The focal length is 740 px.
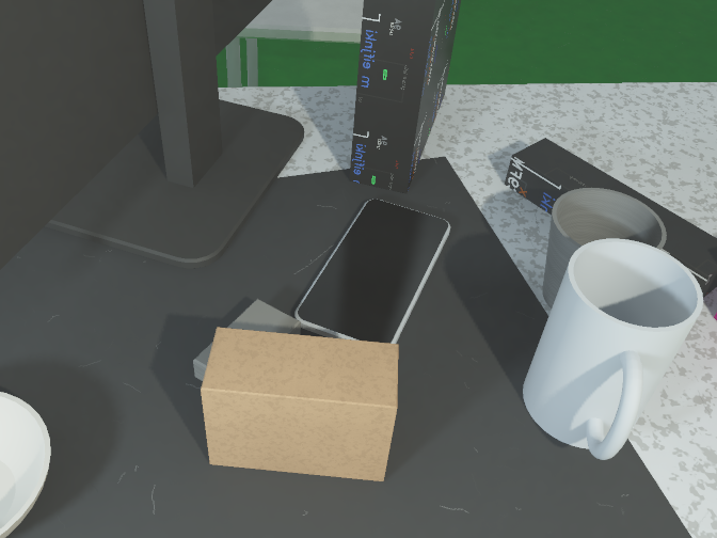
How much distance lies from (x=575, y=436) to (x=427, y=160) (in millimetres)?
309

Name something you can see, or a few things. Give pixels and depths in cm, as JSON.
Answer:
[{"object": "box", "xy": [300, 404], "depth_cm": 39.4}, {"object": "phone", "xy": [373, 274], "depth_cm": 56.0}, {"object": "monitor", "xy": [38, 127], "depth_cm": 44.3}]

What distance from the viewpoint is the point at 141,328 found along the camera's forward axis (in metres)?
0.516

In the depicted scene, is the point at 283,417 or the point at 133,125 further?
the point at 133,125

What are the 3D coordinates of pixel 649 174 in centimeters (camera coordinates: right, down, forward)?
(27.0, -8.8, 69.6)

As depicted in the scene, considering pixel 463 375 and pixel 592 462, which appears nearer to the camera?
pixel 592 462

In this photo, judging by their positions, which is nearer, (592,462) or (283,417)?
(283,417)

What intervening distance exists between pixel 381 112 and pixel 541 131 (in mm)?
212

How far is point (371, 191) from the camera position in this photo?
0.647m

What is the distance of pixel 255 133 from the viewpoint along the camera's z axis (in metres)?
0.681

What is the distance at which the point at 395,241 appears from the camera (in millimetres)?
589

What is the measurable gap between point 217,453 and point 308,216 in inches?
9.57

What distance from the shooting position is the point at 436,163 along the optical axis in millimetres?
684

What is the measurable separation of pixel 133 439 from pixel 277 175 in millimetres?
281

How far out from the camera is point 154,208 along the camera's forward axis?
59.4 centimetres

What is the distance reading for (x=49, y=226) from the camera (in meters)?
0.579

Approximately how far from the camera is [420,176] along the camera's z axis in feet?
2.191

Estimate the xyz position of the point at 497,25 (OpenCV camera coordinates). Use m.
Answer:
(0.472, -0.829, 2.523)
